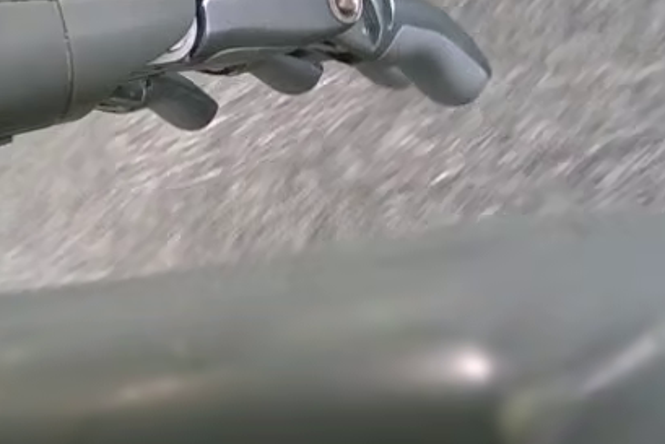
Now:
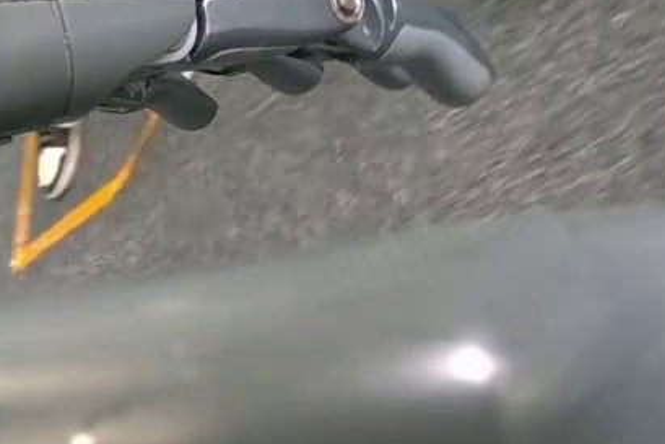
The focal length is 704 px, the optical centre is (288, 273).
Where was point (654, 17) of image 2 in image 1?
out of view
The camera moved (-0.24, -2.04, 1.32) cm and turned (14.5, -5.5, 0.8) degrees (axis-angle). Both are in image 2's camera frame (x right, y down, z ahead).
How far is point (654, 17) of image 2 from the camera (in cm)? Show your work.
Match in image 1: out of view, so can't triangulate
Depth by eye ≈ 37.6 cm
